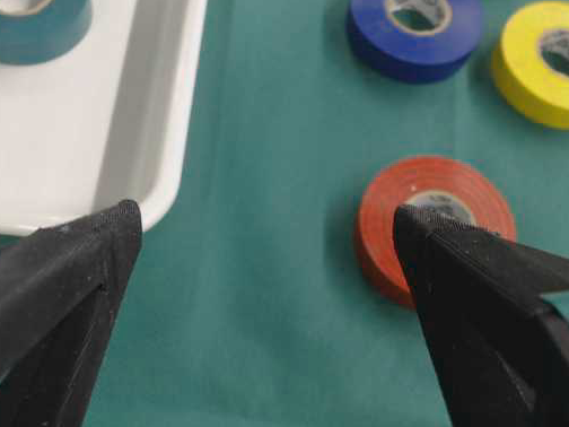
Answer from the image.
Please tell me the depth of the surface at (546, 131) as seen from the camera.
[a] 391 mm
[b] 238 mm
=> a
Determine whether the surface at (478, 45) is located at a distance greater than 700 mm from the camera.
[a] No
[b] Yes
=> a
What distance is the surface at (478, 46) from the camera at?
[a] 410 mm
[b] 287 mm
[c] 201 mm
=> a
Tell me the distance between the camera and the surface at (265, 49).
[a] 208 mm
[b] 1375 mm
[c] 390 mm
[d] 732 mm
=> c
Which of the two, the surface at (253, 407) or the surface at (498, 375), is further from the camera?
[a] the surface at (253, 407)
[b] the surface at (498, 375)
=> a
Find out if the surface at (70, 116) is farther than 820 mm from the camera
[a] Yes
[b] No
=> b
